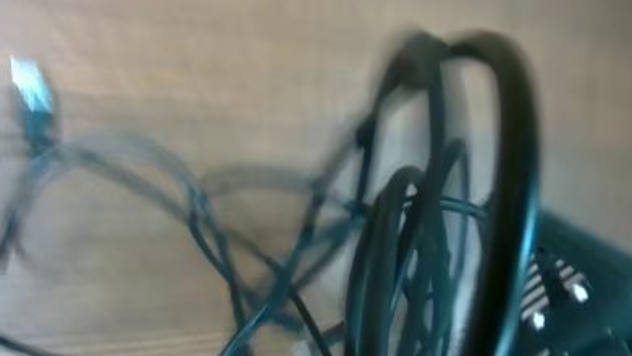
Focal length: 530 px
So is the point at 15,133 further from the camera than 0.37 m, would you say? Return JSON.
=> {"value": false}
